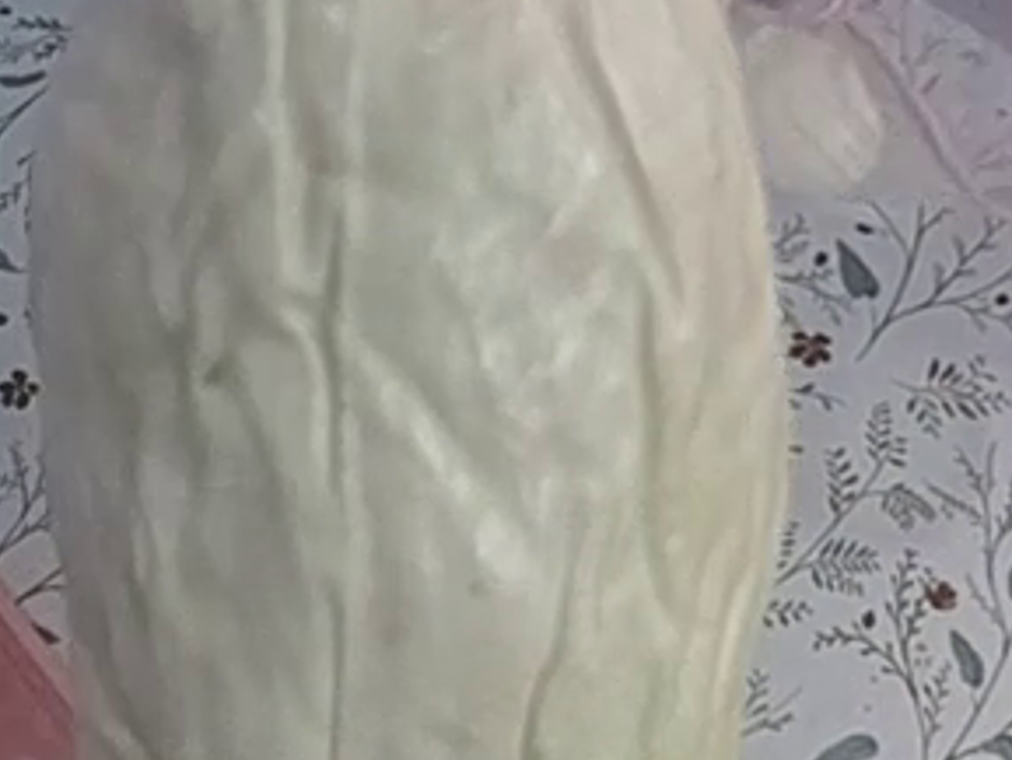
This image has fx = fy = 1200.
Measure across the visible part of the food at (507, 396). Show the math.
True span ≈ 4.6 cm
Edges: (48, 432), (778, 376)
Apparent span = √((778 − 48)² + (432 − 376)²) = 732 px
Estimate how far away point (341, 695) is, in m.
0.064
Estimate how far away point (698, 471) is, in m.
0.068
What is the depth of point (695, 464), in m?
0.068
